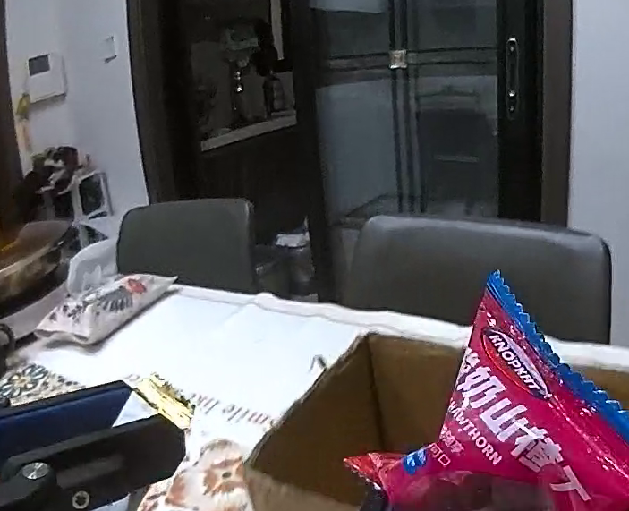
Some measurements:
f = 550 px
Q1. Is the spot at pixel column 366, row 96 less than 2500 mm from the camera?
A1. Yep

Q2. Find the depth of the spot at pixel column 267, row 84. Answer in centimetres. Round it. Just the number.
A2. 340

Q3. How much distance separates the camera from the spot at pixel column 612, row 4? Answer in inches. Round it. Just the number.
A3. 41

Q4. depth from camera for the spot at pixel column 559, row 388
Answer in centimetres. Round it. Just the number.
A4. 9

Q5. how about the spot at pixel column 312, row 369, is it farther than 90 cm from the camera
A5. Nope

